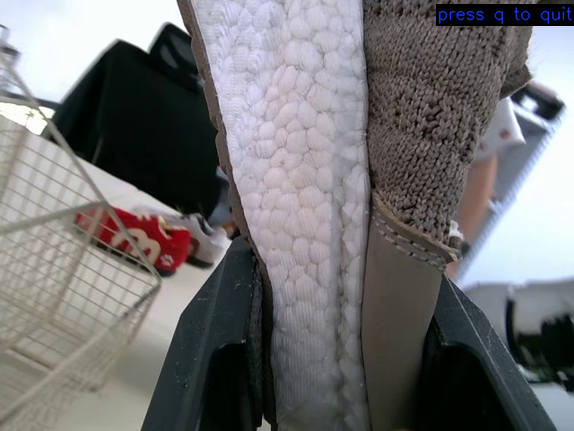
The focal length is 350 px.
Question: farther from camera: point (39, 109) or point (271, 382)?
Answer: point (39, 109)

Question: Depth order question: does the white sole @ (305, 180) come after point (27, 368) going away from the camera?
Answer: no

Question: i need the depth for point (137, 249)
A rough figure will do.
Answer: 268 millimeters

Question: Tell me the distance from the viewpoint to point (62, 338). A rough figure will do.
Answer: 292 millimeters

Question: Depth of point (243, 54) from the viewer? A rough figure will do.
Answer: 65 millimeters

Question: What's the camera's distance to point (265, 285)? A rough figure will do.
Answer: 65 millimeters

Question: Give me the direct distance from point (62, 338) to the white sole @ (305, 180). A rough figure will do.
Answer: 320 millimeters

